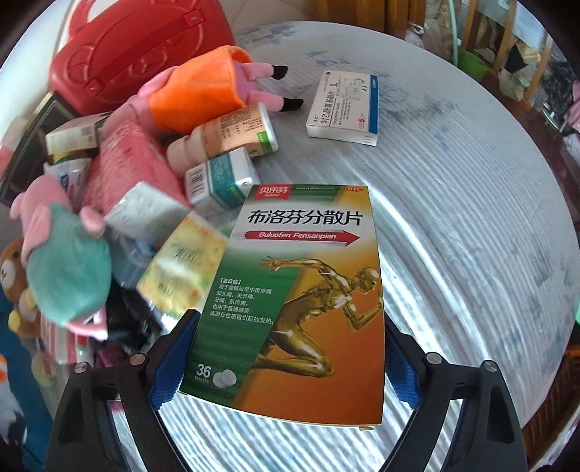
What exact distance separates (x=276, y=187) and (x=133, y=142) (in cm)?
13.1

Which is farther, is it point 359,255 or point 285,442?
point 285,442

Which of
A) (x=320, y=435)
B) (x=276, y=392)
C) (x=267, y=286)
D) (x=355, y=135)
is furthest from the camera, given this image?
(x=355, y=135)

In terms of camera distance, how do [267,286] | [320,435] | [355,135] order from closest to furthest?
[267,286]
[320,435]
[355,135]

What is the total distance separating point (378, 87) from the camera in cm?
21.0

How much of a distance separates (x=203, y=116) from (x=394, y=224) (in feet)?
0.643

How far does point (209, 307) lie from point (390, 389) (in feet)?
0.486

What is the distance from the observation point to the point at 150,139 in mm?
181

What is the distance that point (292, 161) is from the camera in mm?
208

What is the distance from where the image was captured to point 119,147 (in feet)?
0.468

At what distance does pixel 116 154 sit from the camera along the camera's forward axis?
0.140m

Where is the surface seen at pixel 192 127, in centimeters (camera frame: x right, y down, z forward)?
(-9.5, -10.9, 18.9)

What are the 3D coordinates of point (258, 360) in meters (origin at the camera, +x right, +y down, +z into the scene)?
(-0.012, 0.048, 0.078)

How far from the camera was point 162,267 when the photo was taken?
5.86 inches

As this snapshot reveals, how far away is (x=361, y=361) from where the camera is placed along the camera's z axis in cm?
7.3

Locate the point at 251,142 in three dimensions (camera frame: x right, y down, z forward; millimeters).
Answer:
(-32, -79, 176)

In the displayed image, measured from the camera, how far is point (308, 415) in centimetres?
6.1

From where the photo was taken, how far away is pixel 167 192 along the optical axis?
5.86 inches

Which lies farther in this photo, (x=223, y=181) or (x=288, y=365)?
(x=223, y=181)

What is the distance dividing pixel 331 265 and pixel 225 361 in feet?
0.206

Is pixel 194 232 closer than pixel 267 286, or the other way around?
pixel 267 286

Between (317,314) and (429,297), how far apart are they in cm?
11.9

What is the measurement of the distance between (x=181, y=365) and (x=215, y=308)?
3.1cm
